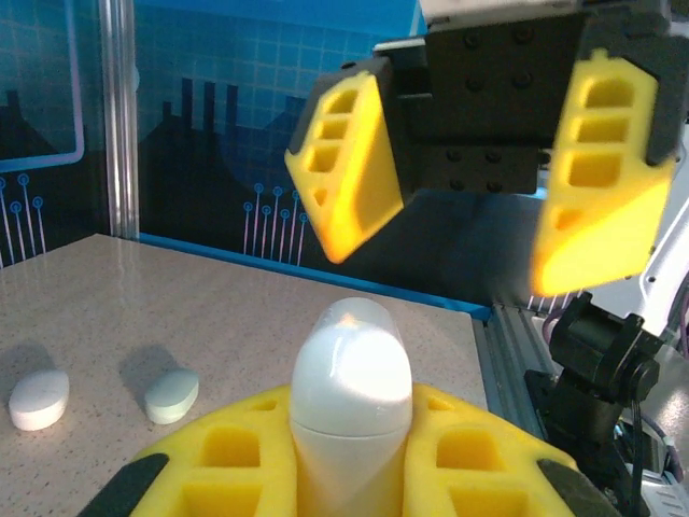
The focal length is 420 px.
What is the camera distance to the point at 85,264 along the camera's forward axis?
0.666 metres

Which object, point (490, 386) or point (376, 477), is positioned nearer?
point (376, 477)

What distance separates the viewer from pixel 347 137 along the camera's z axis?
136 millimetres

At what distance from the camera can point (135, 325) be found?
52.9cm

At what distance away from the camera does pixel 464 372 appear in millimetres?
533

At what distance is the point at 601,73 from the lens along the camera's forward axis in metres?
0.109

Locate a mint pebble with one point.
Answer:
(172, 395)

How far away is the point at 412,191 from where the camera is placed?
0.192m

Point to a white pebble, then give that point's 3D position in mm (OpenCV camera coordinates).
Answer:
(39, 399), at (-265, 123, 360)

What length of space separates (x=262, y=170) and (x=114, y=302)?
334mm

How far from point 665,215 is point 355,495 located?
422 mm

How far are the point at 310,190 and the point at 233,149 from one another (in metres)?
0.679

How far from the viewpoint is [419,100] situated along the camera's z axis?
6.53 inches

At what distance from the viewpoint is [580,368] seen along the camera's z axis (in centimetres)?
39.8

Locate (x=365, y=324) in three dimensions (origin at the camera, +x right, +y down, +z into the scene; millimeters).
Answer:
(4, 12, 77)

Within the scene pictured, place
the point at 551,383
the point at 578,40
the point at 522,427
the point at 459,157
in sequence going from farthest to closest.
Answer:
the point at 551,383, the point at 522,427, the point at 459,157, the point at 578,40

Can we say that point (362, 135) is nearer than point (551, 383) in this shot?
Yes

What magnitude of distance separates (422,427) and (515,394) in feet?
1.646

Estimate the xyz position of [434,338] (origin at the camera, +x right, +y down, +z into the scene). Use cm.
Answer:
(12.9, 11.6, 60.2)
